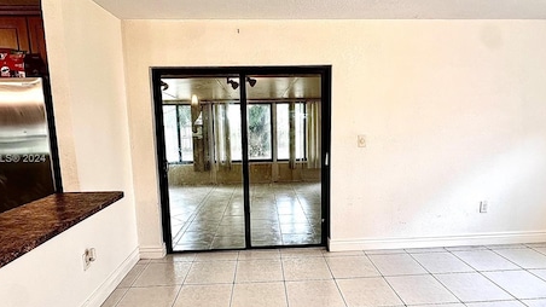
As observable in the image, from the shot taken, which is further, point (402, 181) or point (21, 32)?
point (402, 181)

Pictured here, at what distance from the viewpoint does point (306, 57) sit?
296 centimetres

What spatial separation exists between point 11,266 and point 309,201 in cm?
332

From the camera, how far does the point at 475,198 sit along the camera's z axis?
3148mm

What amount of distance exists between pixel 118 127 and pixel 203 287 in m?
1.60

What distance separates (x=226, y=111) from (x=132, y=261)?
1733 millimetres

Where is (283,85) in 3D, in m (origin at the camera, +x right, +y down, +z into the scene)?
(0.12, -0.74, 3.35)

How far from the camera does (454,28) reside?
2.96 meters

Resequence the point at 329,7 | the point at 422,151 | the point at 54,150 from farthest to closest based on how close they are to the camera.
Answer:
the point at 422,151 > the point at 329,7 > the point at 54,150

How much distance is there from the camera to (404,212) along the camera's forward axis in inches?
124

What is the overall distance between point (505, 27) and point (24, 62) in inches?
164

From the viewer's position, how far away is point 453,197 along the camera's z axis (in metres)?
3.14

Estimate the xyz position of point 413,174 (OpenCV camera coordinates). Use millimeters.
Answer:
(1450, 220, 3102)

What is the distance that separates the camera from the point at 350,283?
2.53m

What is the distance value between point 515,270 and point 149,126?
363 centimetres

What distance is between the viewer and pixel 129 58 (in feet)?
9.57

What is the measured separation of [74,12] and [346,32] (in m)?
2.24

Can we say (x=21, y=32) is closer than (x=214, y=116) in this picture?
Yes

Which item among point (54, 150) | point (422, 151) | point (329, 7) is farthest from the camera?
point (422, 151)

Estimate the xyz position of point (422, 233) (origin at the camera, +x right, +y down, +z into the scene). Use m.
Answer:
(1.59, 0.85, 3.19)

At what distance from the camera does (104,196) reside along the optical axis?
2043mm

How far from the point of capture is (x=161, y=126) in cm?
309

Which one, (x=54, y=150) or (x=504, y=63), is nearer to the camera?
(x=54, y=150)
